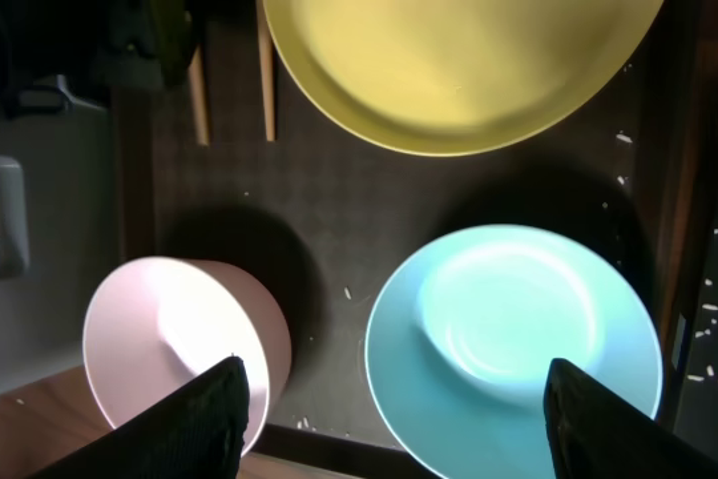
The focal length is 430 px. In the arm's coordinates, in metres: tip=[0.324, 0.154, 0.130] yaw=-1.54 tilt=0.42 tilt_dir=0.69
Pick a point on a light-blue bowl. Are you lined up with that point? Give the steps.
Light-blue bowl: pixel (503, 300)
Going straight down, the gripper lands at: (459, 280)
Offset right in the picture ≈ 0.023 m
Offset up in the picture ≈ -0.009 m
Picture right, in the arm's axes = (cos(yaw), sin(yaw)) = (cos(-1.54), sin(-1.54)) = (0.031, -1.000)
Picture up, in the arm's axes = (-sin(yaw), cos(yaw)) = (1.000, 0.031)
Move = offset right × picture right + offset up × picture up = 0.023 × (0.031, -1.000) + (-0.009) × (1.000, 0.031) = (-0.008, -0.023) m
Goal = tip + move = (0.324, 0.154) + (-0.008, -0.023) = (0.316, 0.131) m
Distance to move = √((-0.008)² + (-0.023)²) = 0.024 m
Lined up (within 0.02 m)? 0.024 ≥ 0.02, so no
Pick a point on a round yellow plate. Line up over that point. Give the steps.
Round yellow plate: pixel (443, 77)
Going straight down, the gripper lands at: (459, 280)
Offset right in the picture ≈ -0.010 m
Offset up in the picture ≈ 0.101 m
Picture right, in the arm's axes = (cos(yaw), sin(yaw)) = (cos(-1.54), sin(-1.54)) = (0.031, -1.000)
Picture up, in the arm's axes = (-sin(yaw), cos(yaw)) = (1.000, 0.031)
Move = offset right × picture right + offset up × picture up = -0.010 × (0.031, -1.000) + 0.101 × (1.000, 0.031) = (0.101, 0.013) m
Goal = tip + move = (0.324, 0.154) + (0.101, 0.013) = (0.425, 0.167) m
Distance to move = √(0.101² + 0.013²) = 0.102 m
Lined up to begin with (within 0.02 m)? 0.102 ≥ 0.02, so no
